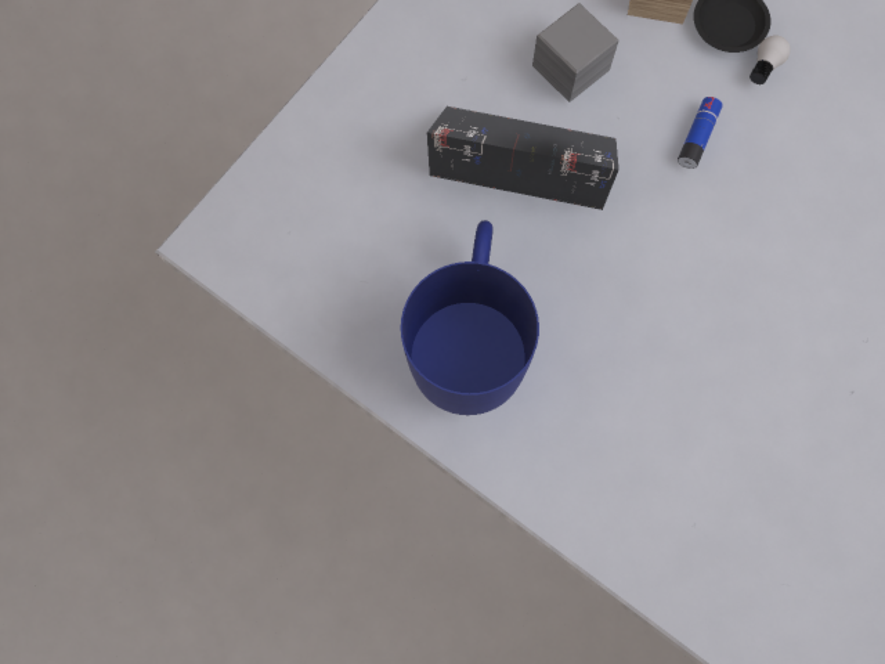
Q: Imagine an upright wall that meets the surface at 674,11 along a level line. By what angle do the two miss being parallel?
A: 0°
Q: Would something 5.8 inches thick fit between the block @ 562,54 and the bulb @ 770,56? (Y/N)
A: N
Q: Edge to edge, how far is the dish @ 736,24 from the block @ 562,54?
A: 2.7 inches
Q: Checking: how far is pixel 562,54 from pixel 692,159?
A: 4.4 inches
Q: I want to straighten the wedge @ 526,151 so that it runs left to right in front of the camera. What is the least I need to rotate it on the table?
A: 13°
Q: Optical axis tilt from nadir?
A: 16°
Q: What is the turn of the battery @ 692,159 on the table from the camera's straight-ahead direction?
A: 28°
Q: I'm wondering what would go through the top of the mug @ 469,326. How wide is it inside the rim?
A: 3.0 inches
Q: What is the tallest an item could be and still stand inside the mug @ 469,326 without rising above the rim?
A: 2.8 inches
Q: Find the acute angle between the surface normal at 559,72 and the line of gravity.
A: 90°
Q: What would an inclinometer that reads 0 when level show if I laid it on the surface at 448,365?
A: 0°
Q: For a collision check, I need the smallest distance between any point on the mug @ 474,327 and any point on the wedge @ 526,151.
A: 1.7 inches
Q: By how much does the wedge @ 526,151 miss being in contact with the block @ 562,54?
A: 0.8 inches
